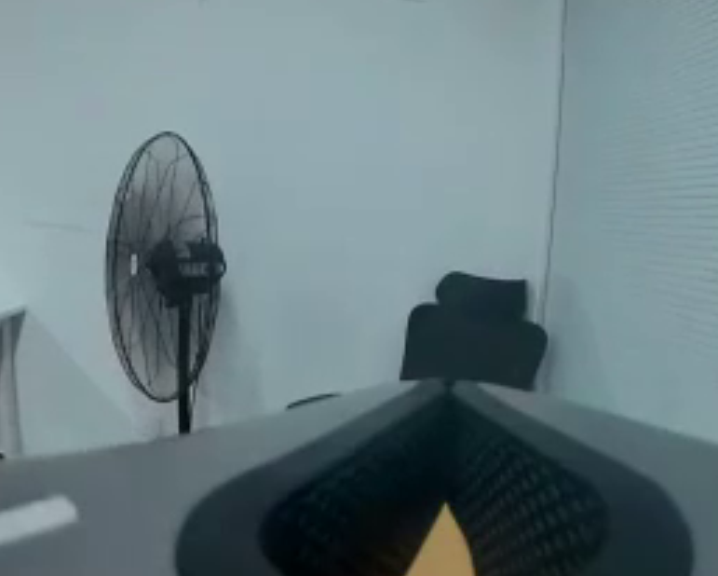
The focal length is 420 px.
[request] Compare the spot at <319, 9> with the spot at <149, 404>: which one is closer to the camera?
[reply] spot at <319, 9>
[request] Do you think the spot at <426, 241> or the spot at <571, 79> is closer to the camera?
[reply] spot at <571, 79>
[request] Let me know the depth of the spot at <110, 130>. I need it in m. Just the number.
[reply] 1.5
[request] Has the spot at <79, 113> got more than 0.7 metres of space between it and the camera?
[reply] yes
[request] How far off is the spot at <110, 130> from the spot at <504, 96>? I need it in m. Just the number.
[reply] 1.6
